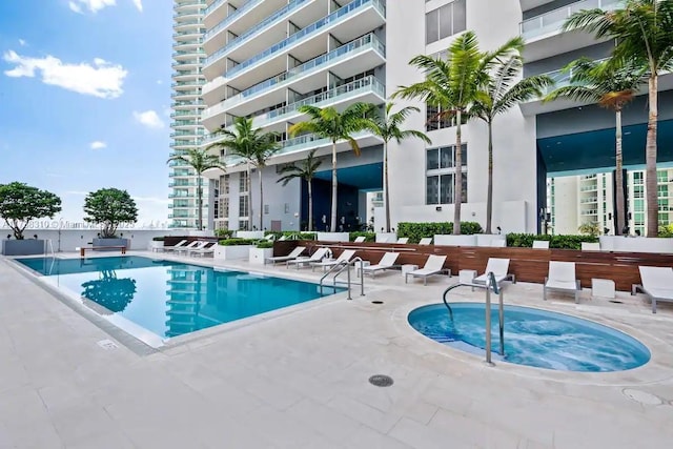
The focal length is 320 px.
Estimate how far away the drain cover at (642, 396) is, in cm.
311.1
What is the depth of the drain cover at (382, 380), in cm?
342.5
